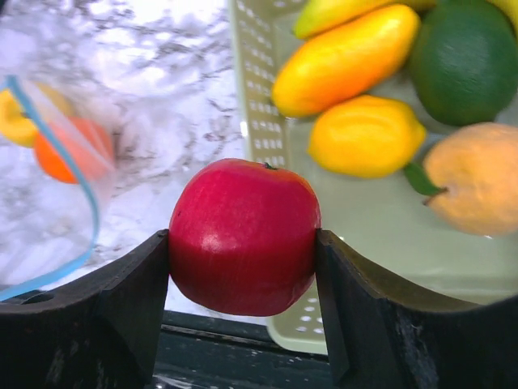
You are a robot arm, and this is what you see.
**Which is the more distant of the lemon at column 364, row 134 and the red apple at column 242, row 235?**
The lemon sits farther back.

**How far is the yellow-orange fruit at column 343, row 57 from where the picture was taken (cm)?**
Around 22.5 cm.

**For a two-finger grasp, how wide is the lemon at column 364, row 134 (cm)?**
About 8.1 cm.

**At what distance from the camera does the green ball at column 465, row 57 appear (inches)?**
Estimated at 7.6 in.

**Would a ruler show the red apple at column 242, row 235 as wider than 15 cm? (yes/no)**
No

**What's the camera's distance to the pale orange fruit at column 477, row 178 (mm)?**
The depth is 190 mm.

